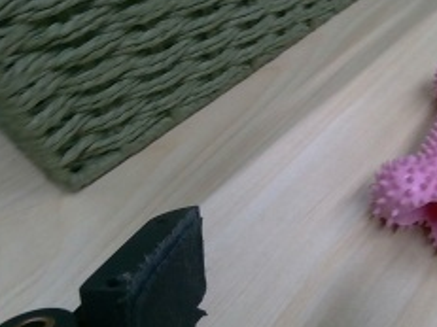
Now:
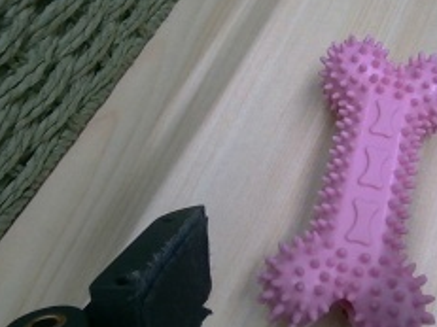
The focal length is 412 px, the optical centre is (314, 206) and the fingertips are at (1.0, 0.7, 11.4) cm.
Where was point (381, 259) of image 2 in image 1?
out of view
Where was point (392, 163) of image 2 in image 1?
out of view
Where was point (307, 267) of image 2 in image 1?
[417, 170]
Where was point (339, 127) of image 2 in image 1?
out of view
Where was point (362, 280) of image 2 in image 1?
out of view
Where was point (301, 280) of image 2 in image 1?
[412, 176]
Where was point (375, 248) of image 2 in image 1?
out of view
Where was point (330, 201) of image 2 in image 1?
out of view
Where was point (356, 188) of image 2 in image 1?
out of view
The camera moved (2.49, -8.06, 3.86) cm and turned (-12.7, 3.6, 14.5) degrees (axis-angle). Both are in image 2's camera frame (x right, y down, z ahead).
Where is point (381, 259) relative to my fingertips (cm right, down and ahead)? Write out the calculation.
Same point in image 1: out of view, so can't triangulate
Depth: about 13.1 cm
Right of the camera = (x - centre x) * depth / focal length = (381 - 314) * 13.1 / 412 = 2.1 cm
Down from the camera = (y - centre y) * depth / focal length = (259 - 206) * 13.1 / 412 = 1.7 cm
Offset = (right, down, depth) - fingertips = (2.1, 1.7, 13.1) - (1.0, 0.7, 11.4) = (1.1, 1.0, 1.7) cm
Would the fingertips close on that exact spot? maybe
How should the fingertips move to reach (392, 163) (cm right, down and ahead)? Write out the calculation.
Same point in image 1: out of view, so can't triangulate
Depth: about 14.4 cm
Right of the camera = (x - centre x) * depth / focal length = (392 - 314) * 14.4 / 412 = 2.7 cm
Down from the camera = (y - centre y) * depth / focal length = (163 - 206) * 14.4 / 412 = -1.5 cm
Offset = (right, down, depth) - fingertips = (2.7, -1.5, 14.4) - (1.0, 0.7, 11.4) = (1.7, -2.2, 3.0) cm
Would the fingertips close on that exact spot? no
